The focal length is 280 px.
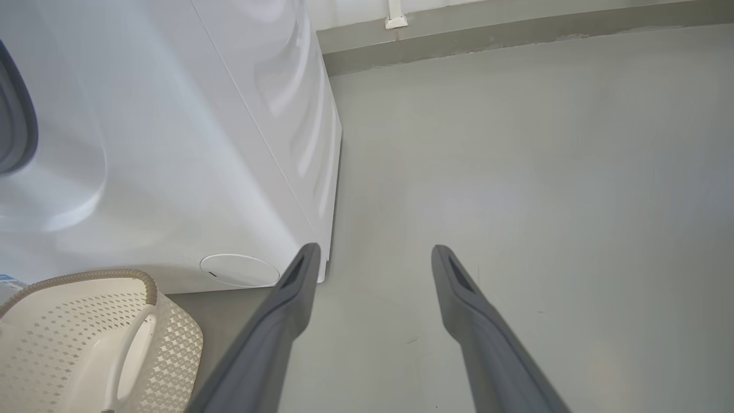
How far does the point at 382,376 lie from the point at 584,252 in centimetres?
33.4

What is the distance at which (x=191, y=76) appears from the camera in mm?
190

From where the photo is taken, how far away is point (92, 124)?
20.8cm

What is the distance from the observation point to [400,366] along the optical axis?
1.167ft

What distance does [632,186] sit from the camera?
45.2 cm

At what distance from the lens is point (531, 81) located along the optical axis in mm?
695

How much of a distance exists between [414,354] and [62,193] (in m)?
0.46

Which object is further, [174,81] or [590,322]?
[590,322]

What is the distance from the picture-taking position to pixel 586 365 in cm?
31.6

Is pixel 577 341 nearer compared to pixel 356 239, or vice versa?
pixel 577 341

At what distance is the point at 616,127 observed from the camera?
0.54 m

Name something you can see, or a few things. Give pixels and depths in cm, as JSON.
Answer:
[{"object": "floor", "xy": [545, 172], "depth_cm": 50.7}, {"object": "basket", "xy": [86, 332], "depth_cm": 44.7}, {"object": "washing machine", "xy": [172, 144], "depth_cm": 22.4}]

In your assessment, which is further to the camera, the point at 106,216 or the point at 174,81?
the point at 106,216

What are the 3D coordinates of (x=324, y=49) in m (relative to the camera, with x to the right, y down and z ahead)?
(-0.135, -0.490, 0.874)

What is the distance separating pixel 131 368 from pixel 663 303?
0.64m

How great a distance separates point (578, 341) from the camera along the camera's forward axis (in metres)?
0.33

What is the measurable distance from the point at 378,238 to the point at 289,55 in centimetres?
31.0

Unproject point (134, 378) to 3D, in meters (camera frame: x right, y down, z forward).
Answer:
(-0.245, 0.182, 0.281)
